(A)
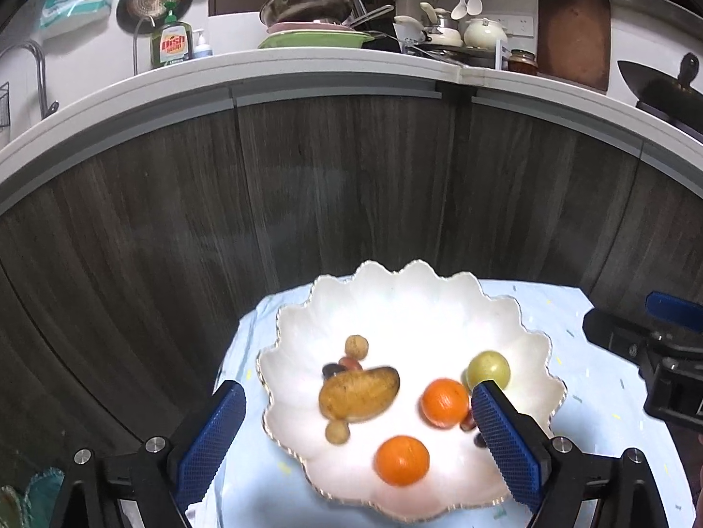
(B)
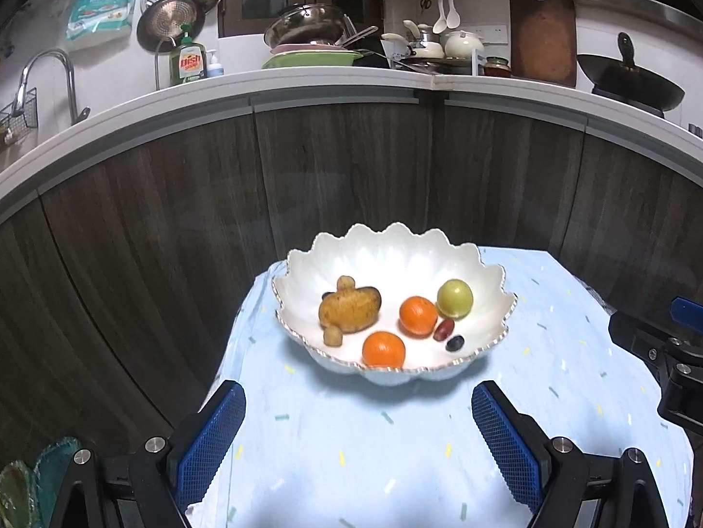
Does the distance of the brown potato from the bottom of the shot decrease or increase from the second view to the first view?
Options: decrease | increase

decrease

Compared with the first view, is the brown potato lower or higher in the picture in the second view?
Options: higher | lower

higher

